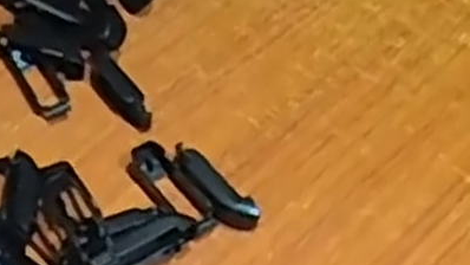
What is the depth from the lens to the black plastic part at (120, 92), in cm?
50.3
